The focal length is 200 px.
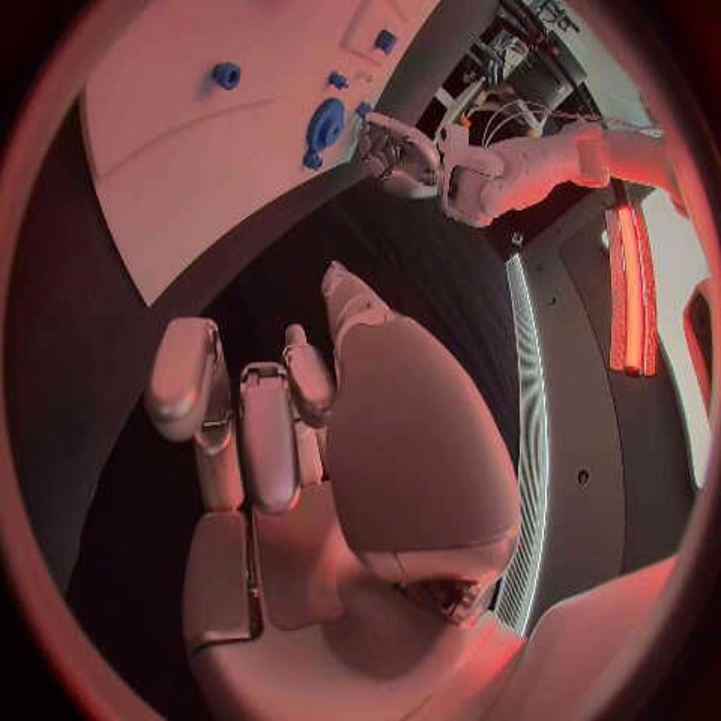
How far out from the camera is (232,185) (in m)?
0.145

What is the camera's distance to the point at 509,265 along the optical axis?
211.7cm

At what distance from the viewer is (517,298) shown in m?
1.828

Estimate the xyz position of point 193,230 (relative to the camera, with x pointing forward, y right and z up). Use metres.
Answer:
(0.134, -0.148, 0.094)

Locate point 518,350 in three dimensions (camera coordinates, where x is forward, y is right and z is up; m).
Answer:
(1.587, 1.585, 0.071)

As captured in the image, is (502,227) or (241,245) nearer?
(241,245)

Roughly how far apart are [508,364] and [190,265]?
2.015 metres

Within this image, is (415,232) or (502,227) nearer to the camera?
(415,232)

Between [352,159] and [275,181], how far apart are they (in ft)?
0.788

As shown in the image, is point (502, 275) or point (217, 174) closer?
point (217, 174)

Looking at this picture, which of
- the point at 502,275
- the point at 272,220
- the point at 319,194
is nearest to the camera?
the point at 272,220

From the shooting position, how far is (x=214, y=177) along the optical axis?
119mm

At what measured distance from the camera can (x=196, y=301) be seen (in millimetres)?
203

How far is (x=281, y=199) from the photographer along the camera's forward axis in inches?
9.77

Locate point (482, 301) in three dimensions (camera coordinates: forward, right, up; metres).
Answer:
(1.462, 1.059, 0.392)

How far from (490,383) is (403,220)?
1078 millimetres

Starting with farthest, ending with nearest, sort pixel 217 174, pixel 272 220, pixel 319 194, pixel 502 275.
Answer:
pixel 502 275, pixel 319 194, pixel 272 220, pixel 217 174

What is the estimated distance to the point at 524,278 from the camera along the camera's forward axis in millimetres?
1835

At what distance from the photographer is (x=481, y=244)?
182.3 centimetres

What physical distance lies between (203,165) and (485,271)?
217.9cm

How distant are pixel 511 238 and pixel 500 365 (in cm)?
174.0

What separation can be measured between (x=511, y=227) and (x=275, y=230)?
9.816 feet

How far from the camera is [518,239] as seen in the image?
2.000m
